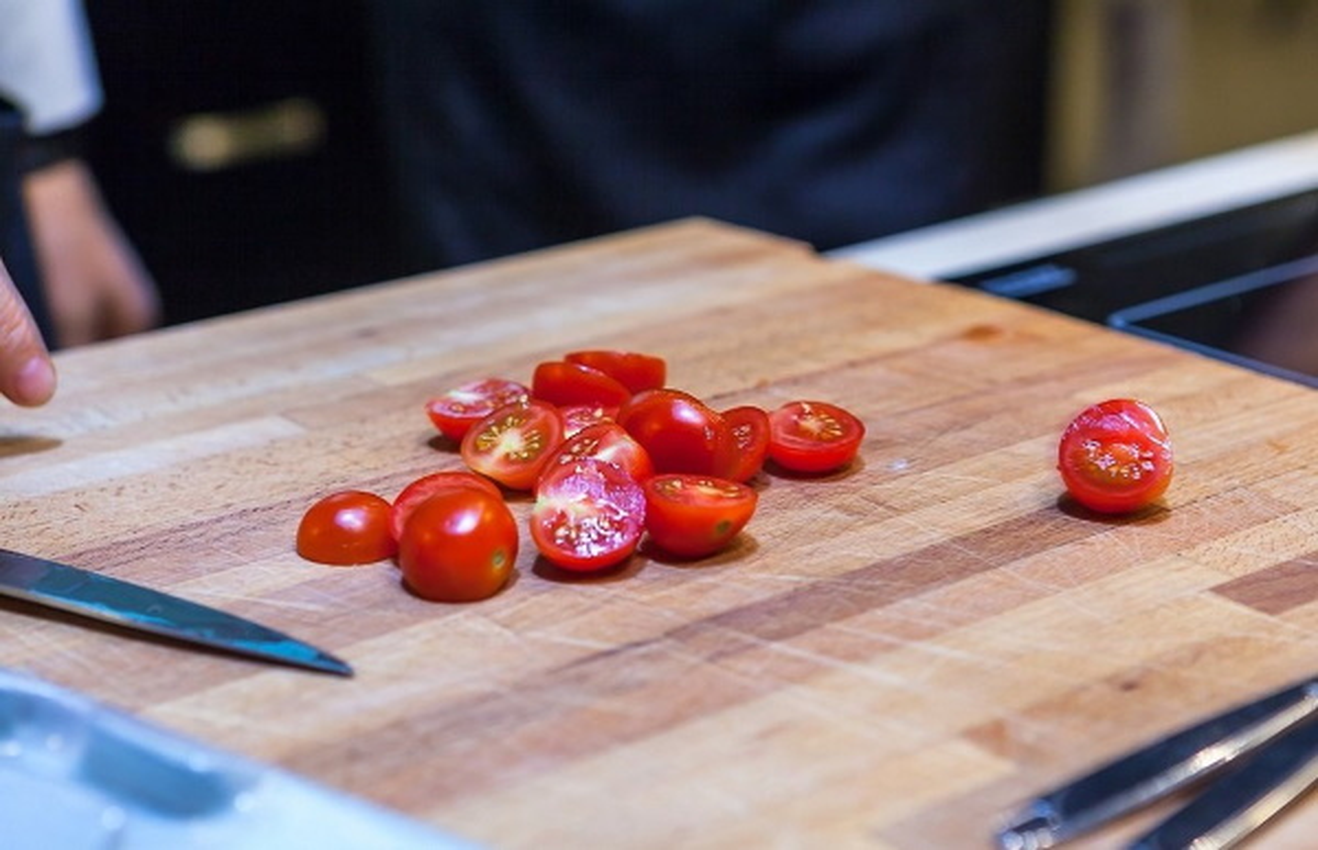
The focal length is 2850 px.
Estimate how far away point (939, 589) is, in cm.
68.2
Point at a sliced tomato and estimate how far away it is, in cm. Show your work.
Position in the image: (458, 545)
Endpoints: (405, 580), (510, 512)
Size in pixels = sqrt((510 - 405)^2 + (580 - 512)^2) = 125 px
Actual size ≈ 3.0 cm
Distance from the camera = focal length * actual size / size in pixels = 2850 * 3.0 / 125 = 68.4 cm
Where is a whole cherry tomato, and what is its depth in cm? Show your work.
Position in the image: (1114, 457)
Endpoints: (1070, 493), (1160, 420)
Size in pixels = sqrt((1160 - 1070)^2 + (493 - 420)^2) = 116 px
Actual size ≈ 2.9 cm
Distance from the camera = focal length * actual size / size in pixels = 2850 * 2.9 / 116 = 71.2 cm
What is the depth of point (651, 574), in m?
0.70
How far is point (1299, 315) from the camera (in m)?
0.88
